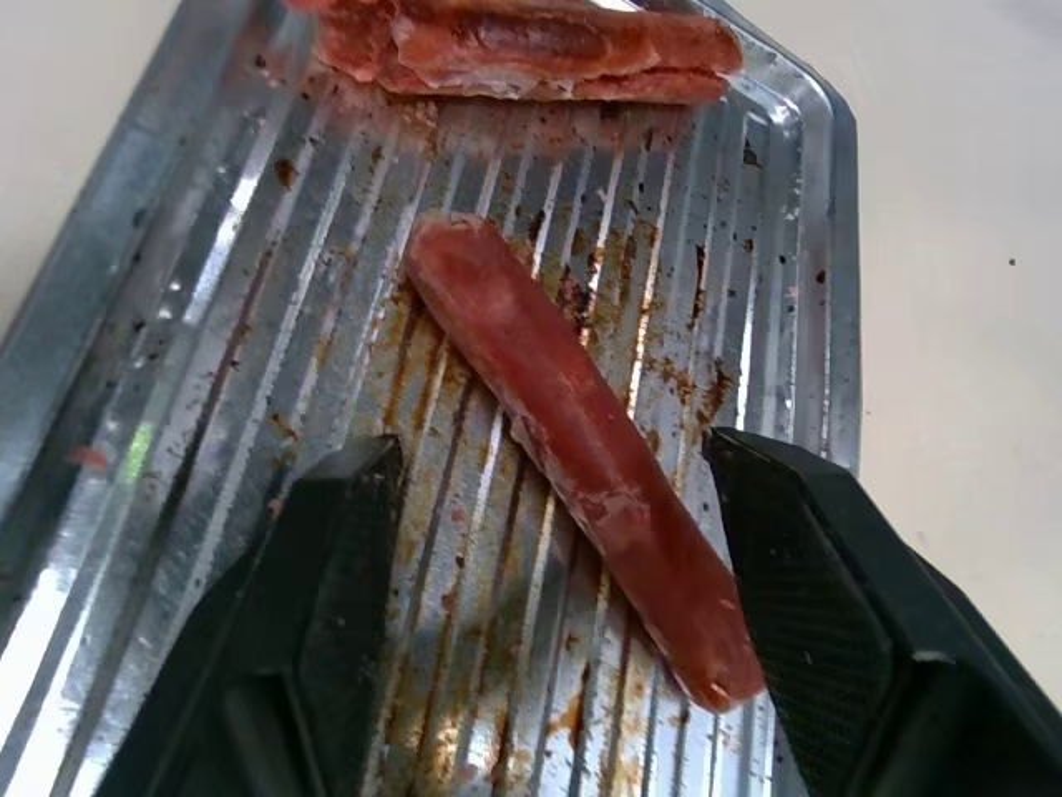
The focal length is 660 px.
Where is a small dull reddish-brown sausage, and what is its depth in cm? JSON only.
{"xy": [482, 294], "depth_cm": 11.2}
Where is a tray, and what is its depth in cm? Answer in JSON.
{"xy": [219, 322], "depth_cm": 9.9}
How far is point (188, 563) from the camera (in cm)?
9.0
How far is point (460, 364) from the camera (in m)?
0.12
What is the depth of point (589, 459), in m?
0.11
